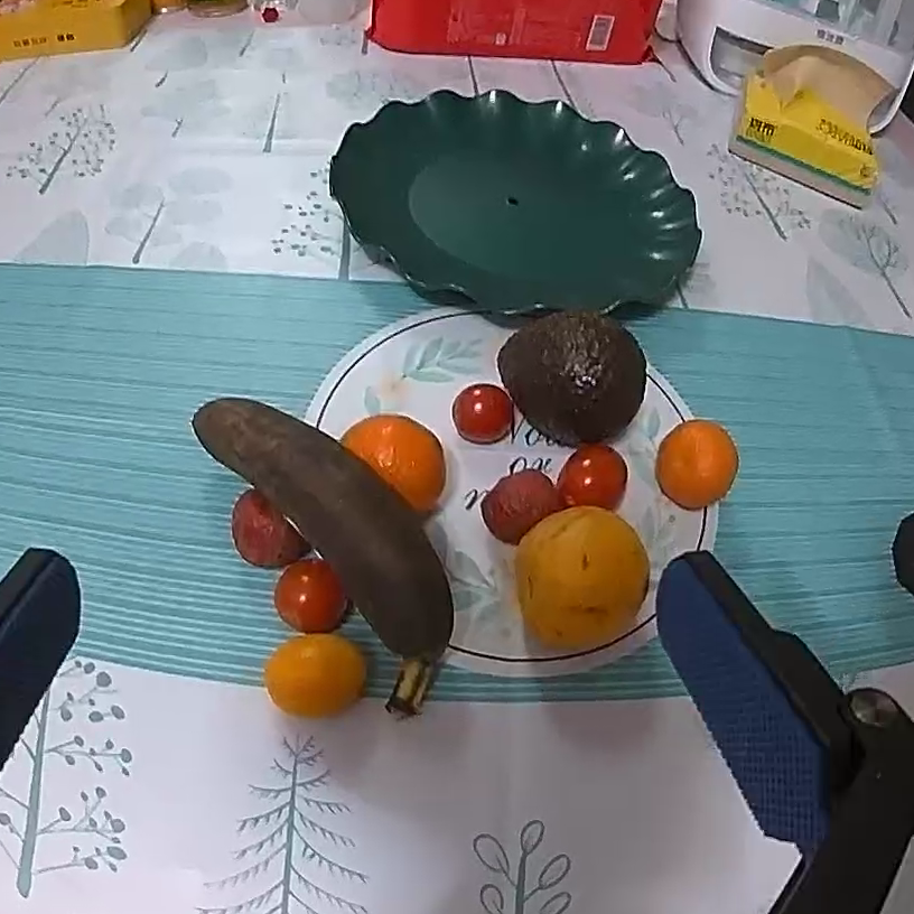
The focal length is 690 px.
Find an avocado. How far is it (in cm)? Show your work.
Location: (575, 375)
Edges: (571, 311), (571, 445)
Apparent span = 445 − 311 = 134 px
Actual span ≈ 6.0 cm
Depth = focal length × actual span / apparent span = 690 × 6.0 / 134 = 30.9 cm
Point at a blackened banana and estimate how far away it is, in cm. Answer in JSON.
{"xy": [332, 522], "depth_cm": 23.6}
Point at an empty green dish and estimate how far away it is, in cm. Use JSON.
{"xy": [656, 258], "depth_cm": 39.1}
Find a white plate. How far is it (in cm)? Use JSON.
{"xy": [672, 525], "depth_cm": 28.9}
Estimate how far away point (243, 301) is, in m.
0.376
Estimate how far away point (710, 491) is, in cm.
27.8
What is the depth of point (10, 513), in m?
0.285
